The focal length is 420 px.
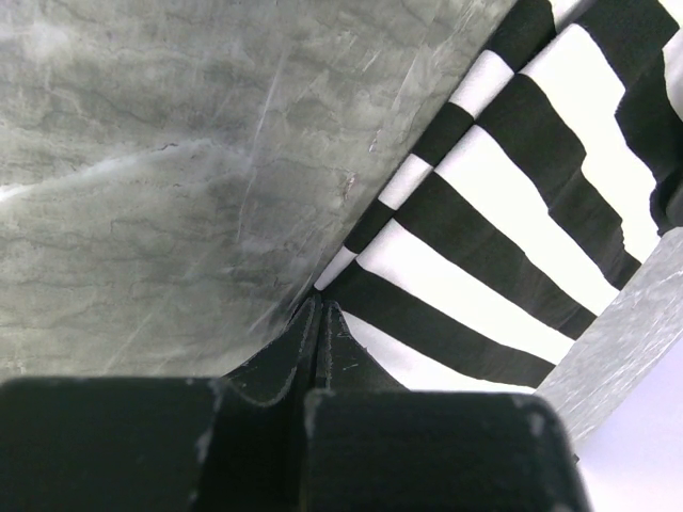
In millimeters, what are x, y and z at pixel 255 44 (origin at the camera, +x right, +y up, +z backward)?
(-20, 50, -98)

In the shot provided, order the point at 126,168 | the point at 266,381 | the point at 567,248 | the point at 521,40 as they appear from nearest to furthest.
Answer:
the point at 266,381
the point at 126,168
the point at 521,40
the point at 567,248

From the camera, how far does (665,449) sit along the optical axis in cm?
55.3

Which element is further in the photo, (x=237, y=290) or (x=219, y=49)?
(x=237, y=290)

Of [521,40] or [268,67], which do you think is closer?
[268,67]

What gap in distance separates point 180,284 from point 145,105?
5.2 cm

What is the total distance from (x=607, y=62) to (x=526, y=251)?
74 millimetres

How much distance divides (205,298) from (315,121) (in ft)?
0.21

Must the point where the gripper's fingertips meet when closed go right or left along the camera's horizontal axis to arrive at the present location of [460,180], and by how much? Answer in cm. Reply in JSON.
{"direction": "right", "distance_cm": 4.7}

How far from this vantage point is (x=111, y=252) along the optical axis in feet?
0.35

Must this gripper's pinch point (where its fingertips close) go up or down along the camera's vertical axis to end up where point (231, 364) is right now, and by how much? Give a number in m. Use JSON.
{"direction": "down", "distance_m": 0.021}

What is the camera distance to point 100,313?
115 mm

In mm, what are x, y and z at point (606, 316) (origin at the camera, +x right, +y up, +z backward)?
(214, -46, -332)

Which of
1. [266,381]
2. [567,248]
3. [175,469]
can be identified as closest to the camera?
[175,469]

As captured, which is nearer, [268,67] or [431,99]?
[268,67]

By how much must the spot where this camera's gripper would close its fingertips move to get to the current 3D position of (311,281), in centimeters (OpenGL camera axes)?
(-0.4, 1.0, 0.1)

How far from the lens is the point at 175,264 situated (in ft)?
0.39

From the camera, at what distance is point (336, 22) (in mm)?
104

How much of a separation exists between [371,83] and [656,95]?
12.8 cm

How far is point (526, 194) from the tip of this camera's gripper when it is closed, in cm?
8.7

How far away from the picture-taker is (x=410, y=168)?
13.9 centimetres

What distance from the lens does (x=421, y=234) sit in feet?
0.48

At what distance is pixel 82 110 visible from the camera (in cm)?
8.8

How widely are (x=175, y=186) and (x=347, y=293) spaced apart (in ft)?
0.23

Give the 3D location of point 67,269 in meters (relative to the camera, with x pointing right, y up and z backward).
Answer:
(-0.069, -0.003, -0.104)

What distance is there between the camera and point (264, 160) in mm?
115

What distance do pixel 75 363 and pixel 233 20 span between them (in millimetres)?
103
